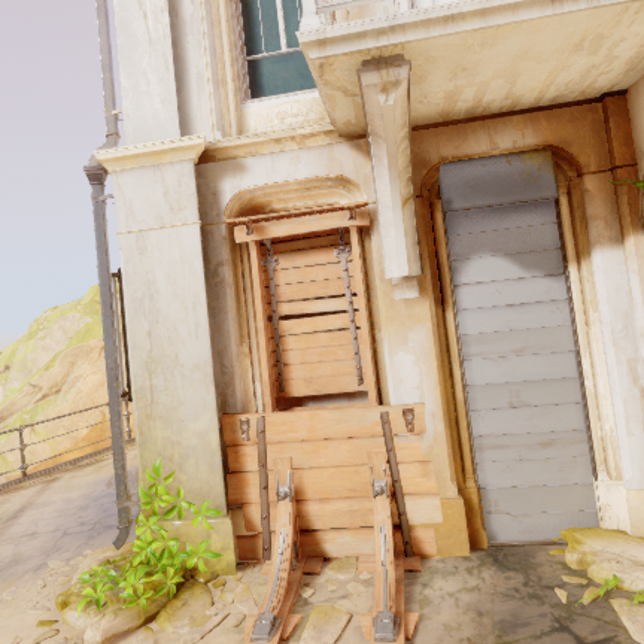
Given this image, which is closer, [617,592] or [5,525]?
[617,592]

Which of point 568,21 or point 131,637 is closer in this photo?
point 568,21

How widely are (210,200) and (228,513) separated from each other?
351cm

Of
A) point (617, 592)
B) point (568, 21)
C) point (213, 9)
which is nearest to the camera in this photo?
point (568, 21)

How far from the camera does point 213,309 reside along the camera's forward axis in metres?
5.53

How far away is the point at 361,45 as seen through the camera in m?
3.22

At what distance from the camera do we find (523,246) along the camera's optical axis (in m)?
5.14

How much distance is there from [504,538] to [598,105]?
4.70 meters

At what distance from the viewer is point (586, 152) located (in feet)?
15.7

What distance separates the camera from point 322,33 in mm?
3191

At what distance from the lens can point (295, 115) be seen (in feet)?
17.9

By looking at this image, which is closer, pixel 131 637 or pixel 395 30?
pixel 395 30

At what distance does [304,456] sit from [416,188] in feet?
10.5

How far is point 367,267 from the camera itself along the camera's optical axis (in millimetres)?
5343

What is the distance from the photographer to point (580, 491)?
207 inches

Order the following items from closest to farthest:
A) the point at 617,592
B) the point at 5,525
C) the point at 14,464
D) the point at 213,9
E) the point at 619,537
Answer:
the point at 617,592
the point at 619,537
the point at 213,9
the point at 5,525
the point at 14,464

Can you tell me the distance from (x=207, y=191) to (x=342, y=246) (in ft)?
5.57

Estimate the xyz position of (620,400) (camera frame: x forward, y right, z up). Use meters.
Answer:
(4.95, 3.03, -0.76)

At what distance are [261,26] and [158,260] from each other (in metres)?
3.22

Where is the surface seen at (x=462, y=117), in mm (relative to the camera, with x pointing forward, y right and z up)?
(4864, 1505, 2200)

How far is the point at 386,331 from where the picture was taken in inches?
207

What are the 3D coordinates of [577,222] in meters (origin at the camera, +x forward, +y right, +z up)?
(4.97, 2.72, 1.07)

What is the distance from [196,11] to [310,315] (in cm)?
388
